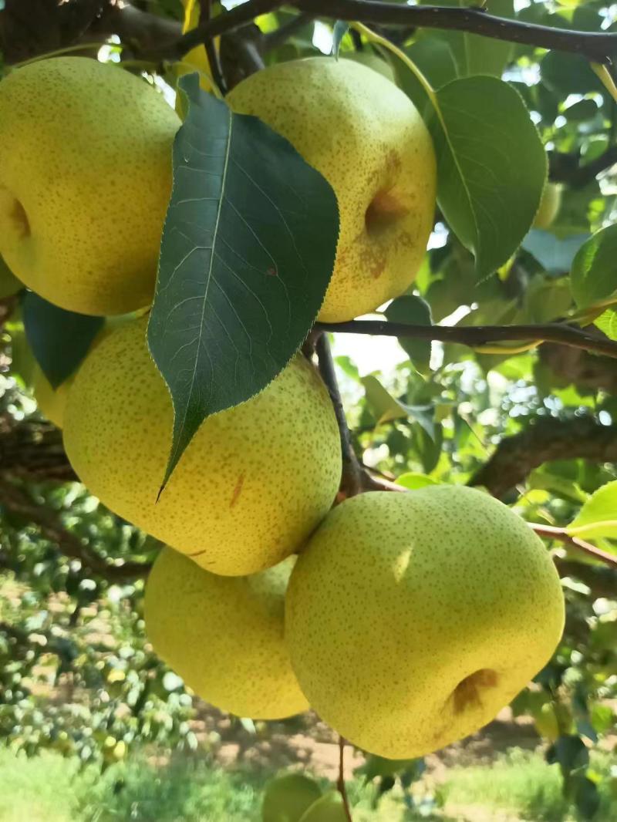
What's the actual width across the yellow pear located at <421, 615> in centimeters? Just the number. 8.6
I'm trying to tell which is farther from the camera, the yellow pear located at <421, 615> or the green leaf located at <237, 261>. yellow pear
